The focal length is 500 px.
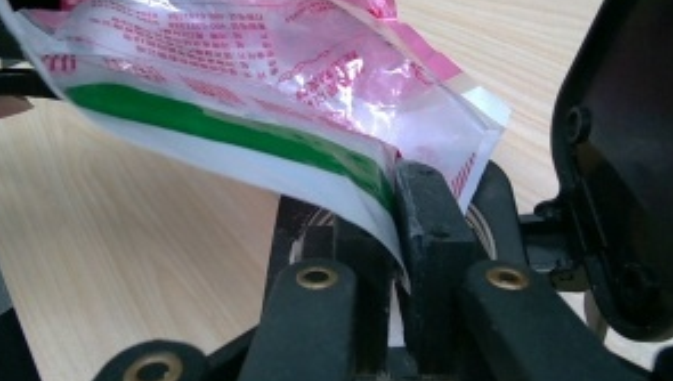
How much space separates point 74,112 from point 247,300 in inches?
8.61

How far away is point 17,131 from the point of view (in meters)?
0.353

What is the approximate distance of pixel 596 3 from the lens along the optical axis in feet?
1.085

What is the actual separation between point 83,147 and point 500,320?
0.329 meters

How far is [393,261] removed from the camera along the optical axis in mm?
87

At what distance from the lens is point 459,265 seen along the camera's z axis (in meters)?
0.078

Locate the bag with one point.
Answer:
(245, 67)

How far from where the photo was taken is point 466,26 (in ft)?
1.109

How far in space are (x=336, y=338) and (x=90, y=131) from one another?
330mm

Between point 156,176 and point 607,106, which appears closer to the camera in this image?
point 607,106

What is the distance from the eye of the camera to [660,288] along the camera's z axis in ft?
0.322

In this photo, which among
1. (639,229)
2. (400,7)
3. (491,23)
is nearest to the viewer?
(639,229)

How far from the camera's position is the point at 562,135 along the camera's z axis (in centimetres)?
14.0

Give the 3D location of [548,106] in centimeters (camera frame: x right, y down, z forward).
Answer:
(12.1, -4.8, 27.9)

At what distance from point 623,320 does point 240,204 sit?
20.4 centimetres

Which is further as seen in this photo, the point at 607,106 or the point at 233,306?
the point at 233,306

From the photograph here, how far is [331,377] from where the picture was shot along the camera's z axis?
56mm

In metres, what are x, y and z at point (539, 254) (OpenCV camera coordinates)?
(0.056, 0.018, 0.137)
